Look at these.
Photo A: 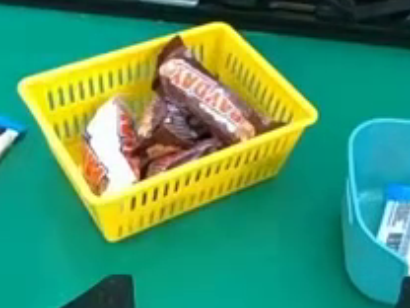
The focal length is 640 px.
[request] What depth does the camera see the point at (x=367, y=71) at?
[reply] 51.6 cm or so.
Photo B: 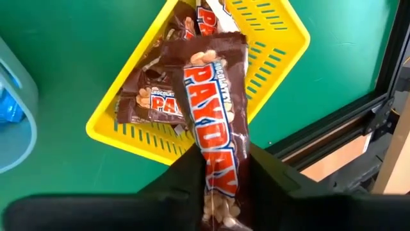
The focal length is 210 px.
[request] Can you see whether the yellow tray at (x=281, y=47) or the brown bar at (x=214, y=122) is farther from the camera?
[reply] That's the yellow tray.
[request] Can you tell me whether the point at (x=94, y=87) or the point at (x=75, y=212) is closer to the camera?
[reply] It's the point at (x=75, y=212).
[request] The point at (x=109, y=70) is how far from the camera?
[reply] Around 17.1 cm.
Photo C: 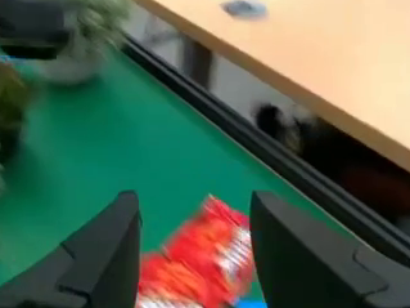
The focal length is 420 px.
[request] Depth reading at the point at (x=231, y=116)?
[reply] Estimated at 49.9 cm.
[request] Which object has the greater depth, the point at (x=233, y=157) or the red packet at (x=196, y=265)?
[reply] The farther one is the point at (x=233, y=157).
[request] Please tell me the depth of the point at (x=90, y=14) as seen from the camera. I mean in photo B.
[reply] The point at (x=90, y=14) sits about 14.9 cm away.
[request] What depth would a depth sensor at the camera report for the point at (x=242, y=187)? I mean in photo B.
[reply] Its depth is about 7.9 cm.
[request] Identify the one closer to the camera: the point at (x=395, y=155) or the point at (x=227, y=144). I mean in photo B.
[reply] The point at (x=227, y=144) is closer.
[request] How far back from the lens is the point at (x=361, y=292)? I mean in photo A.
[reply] I'd estimate 36.8 cm.
